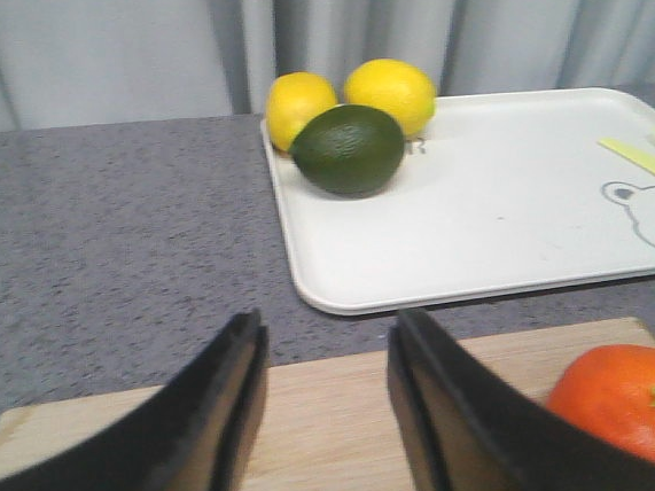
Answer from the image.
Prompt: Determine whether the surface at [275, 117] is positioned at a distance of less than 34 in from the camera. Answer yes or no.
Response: Yes.

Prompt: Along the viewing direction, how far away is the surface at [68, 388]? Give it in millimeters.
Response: About 292 mm.

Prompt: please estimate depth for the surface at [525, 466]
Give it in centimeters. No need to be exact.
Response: Close to 7 cm.

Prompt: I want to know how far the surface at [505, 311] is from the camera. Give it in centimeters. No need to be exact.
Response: I'd estimate 35 cm.

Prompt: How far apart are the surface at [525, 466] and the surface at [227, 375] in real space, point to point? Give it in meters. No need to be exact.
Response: Just about 0.05 m.

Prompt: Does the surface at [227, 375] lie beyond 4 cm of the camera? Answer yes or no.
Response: Yes.

